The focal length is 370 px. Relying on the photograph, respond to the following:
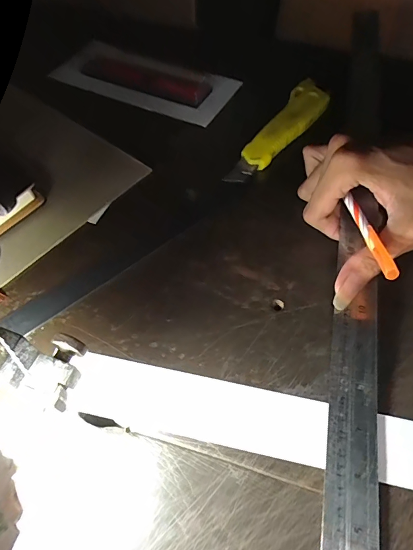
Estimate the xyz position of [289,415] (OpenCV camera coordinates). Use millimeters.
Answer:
(51, 87, 230)

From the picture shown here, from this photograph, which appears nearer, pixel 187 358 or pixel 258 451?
pixel 258 451

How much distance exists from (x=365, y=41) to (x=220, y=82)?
0.18 metres

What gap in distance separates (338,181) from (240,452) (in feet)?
0.62

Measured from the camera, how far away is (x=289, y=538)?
0.644 ft

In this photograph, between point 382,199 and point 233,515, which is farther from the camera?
point 382,199

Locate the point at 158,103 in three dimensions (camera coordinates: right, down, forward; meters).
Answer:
(-0.054, -0.192, 0.416)

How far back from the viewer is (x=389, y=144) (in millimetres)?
563

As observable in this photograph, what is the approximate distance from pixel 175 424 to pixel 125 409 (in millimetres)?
34

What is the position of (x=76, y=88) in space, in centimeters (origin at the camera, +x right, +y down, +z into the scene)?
(-15.1, -21.6, 43.3)

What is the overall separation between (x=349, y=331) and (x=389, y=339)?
2.9 centimetres

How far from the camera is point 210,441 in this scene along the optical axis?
0.730ft

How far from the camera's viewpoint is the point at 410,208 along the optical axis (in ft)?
0.80

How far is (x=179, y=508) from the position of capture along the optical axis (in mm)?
205

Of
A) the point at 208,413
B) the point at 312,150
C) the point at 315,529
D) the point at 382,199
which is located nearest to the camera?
the point at 315,529

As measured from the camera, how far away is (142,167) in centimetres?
35.3

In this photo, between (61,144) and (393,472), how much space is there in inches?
15.19

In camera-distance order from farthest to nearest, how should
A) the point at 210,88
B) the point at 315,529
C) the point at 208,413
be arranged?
the point at 210,88, the point at 208,413, the point at 315,529

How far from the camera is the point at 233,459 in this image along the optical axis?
0.22 meters

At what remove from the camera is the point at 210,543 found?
0.20m

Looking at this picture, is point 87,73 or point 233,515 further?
point 87,73

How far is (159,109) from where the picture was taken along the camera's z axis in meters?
0.41

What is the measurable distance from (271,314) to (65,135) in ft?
0.92
